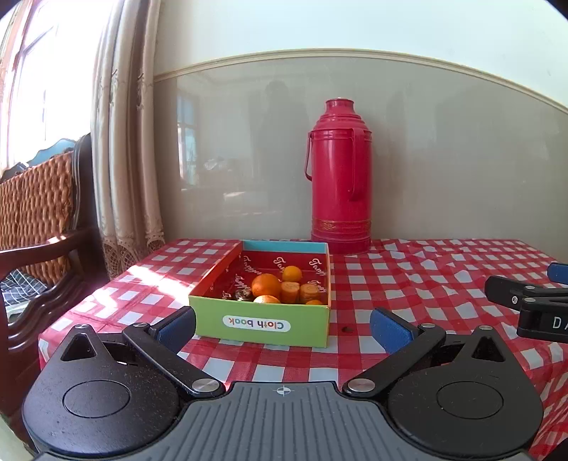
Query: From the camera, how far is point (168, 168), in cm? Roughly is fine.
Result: Somewhere near 76 cm.
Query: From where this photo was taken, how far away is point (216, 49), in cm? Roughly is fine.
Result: It's 64 cm away.
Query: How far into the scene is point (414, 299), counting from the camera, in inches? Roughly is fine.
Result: Point (414, 299) sits about 15 in away.
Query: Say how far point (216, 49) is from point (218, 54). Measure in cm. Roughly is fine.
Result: Roughly 2 cm in a straight line.
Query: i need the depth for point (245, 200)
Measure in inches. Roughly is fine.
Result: Its depth is about 30 in.
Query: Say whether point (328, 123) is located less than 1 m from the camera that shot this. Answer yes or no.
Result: Yes.
